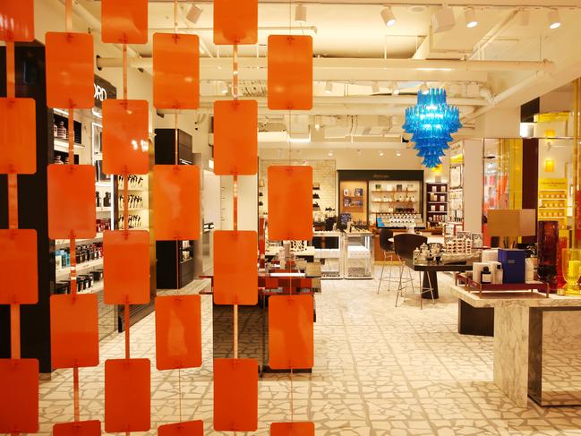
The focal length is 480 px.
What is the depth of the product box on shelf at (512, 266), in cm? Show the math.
Opposite edges: (512, 249), (512, 283)
Real size ≈ 25.4 cm
Apparent size = 283 − 249 = 34 px
Depth = focal length × real size / apparent size = 480 × 25.4 / 34 = 358.6 cm
